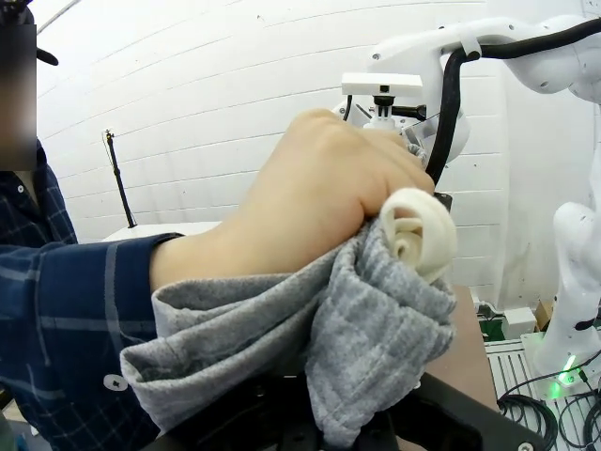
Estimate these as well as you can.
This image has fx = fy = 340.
Query: Please give distance of the surface at 442,179 from the surface at 60,12.
A: 0.70 m B: 2.88 m C: 1.42 m
Result: B
Query: Please give distance of the surface at 281,73 from the surface at 583,343.
A: 1.13 m B: 0.75 m C: 0.50 m D: 1.70 m
Result: D
Query: Please give distance of the surface at 105,225 from the surface at 196,187.
A: 0.60 m B: 0.95 m C: 0.38 m D: 1.51 m
Result: B
Query: please estimate depth for the surface at 196,187
A: 0.99 m B: 0.24 m C: 1.99 m D: 0.49 m
Result: C
Query: Verify: the surface at 281,73 has smaller depth from the camera than the surface at 583,343.
A: No B: Yes
Result: A
